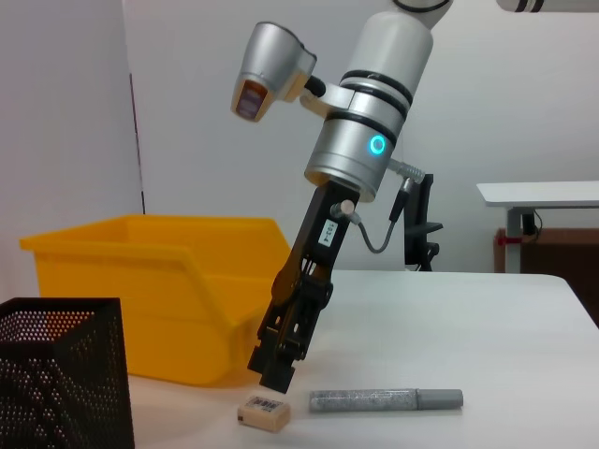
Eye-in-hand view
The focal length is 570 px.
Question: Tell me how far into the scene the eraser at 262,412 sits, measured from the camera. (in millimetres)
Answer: That's 399 mm.

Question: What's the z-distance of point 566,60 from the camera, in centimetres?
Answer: Point 566,60 sits about 244.2 cm away.

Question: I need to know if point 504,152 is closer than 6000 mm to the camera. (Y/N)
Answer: Y

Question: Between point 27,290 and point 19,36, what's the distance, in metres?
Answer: Looks like 0.280 m.

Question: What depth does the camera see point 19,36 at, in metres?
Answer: 0.627 m from the camera.

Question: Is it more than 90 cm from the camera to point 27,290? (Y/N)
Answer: N

